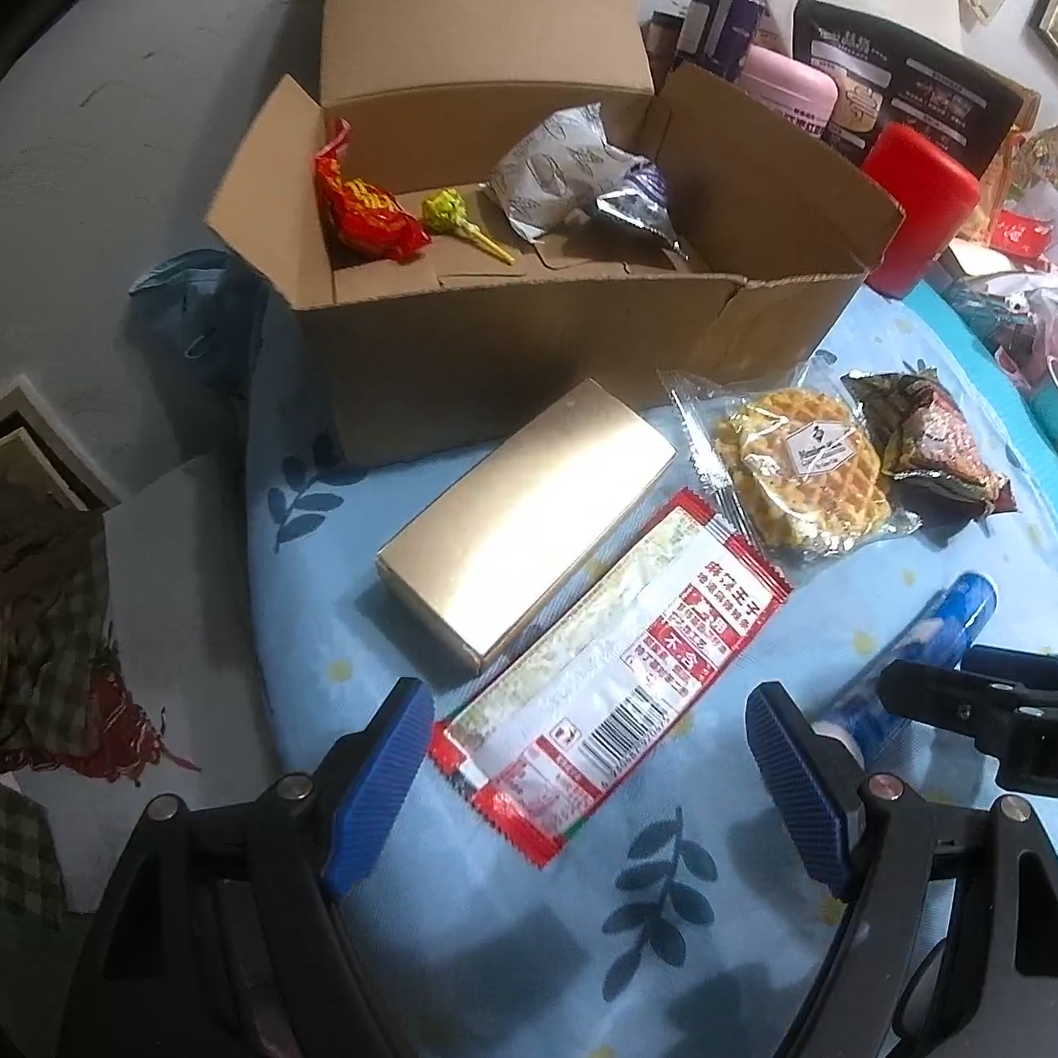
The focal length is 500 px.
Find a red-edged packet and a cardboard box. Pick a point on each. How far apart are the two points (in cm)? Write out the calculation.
Red-edged packet: pixel (575, 714), depth ≈ 15.1 cm
Cardboard box: pixel (439, 351), depth ≈ 14.0 cm
Difference in the image plane ≈ 12.0 cm
Depth difference = 15.1 − 14.0 = 1.1 cm
Straight-line distance = √(difference in the image plane² + depth difference²) = √(12.0² + 1.1²) = 12.1 cm
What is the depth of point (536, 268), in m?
0.247
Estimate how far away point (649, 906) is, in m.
0.132
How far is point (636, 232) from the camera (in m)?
0.246
